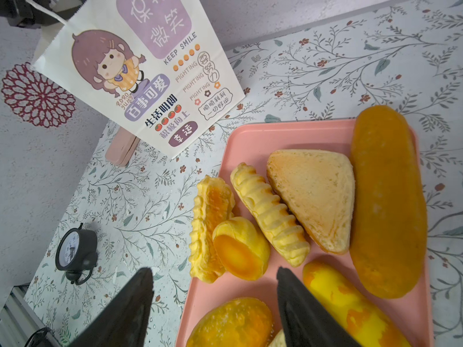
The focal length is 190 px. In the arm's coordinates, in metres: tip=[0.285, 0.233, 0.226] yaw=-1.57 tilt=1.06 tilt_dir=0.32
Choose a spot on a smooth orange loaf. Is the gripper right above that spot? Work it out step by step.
Smooth orange loaf: at (389, 224)
Where the gripper would land: (291, 282)
Error right in the image ≈ 0.110 m
Error up in the image ≈ 0.045 m
Image right, in the arm's axes = (cos(yaw), sin(yaw)) = (cos(-1.57), sin(-1.57)) = (0.001, -1.000)
Image up, in the arm's axes = (-sin(yaw), cos(yaw)) = (1.000, 0.001)
Move = error right × image right + error up × image up = 0.110 × (0.001, -1.000) + 0.045 × (1.000, 0.001) = (0.045, -0.110) m
Target = tip + move = (0.285, 0.233) + (0.045, -0.110) = (0.330, 0.123) m
Length of the move = √(0.045² + (-0.110)²) = 0.119 m
Lined up (within 0.02 m)? 0.119 ≥ 0.02, so no
